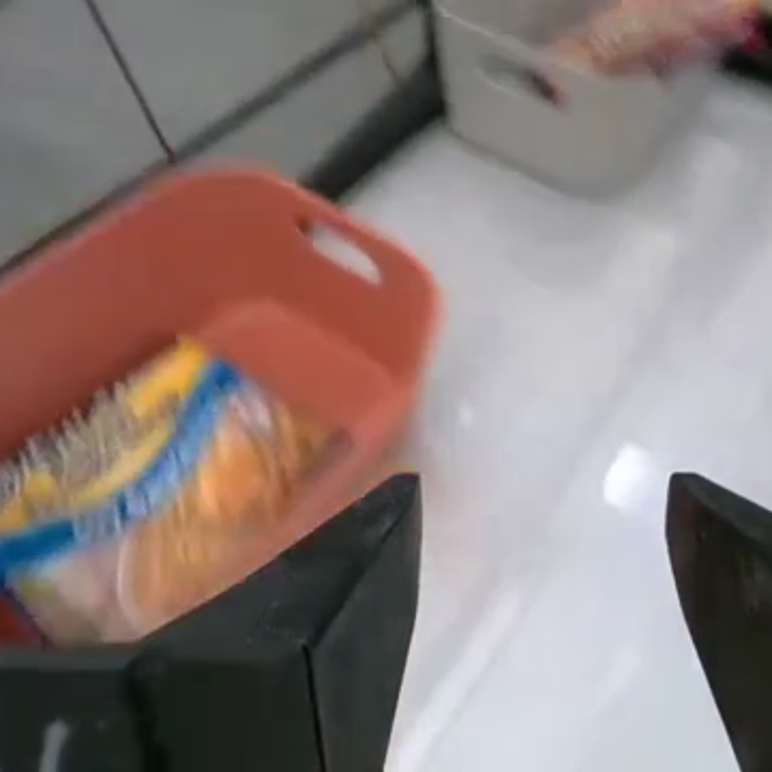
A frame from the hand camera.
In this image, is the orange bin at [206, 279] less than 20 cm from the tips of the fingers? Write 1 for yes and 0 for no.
0
